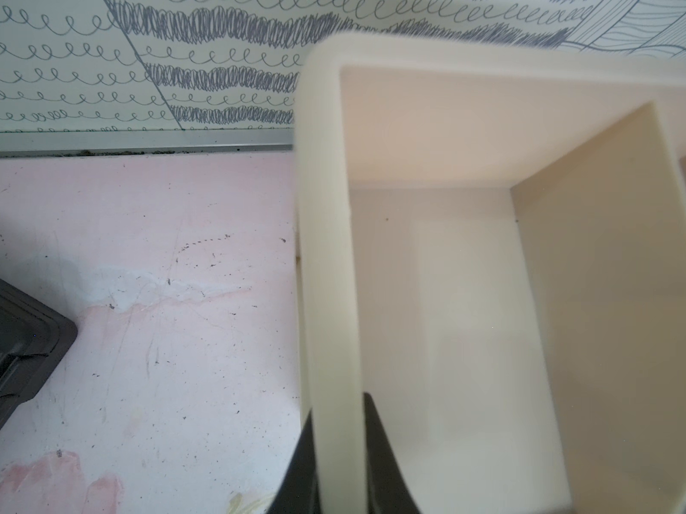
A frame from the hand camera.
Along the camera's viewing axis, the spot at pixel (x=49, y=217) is 29.9cm out.
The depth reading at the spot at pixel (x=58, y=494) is 26.3cm.
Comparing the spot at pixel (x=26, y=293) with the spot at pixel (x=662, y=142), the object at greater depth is the spot at pixel (x=26, y=293).
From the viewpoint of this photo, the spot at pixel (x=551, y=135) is 11.1cm away.
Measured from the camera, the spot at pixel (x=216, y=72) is 28.0cm away.
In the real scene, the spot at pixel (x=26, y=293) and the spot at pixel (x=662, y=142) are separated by 44.8cm, point to point.
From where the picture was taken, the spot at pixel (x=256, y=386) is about 30.6cm away.
